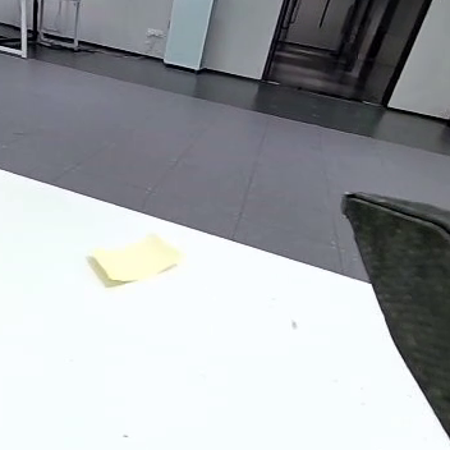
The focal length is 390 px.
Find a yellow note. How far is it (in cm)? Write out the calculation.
Location: (136, 258)
Opposite edges: (95, 271), (176, 249)
Span in pixels = sqrt((176 - 95)^2 + (271 - 249)^2) = 84 px
Real span ≈ 9.3 cm
Distance = focal length * real span / span in pixels = 390 * 9.3 / 84 = 43.2 cm
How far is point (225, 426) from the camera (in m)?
0.27
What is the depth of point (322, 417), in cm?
28.5
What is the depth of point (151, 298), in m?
0.37
